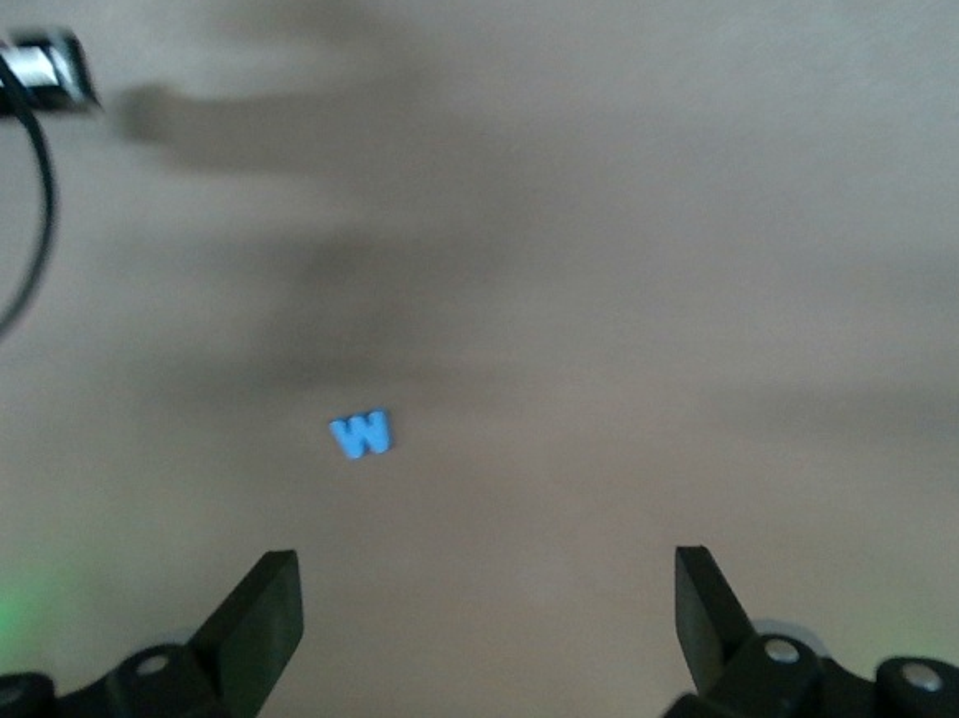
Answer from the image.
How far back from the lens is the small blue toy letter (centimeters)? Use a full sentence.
Relative to the camera, the small blue toy letter sits at a depth of 45.1 cm.
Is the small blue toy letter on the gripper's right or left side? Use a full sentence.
In the photo, the small blue toy letter is found to the left of the gripper.
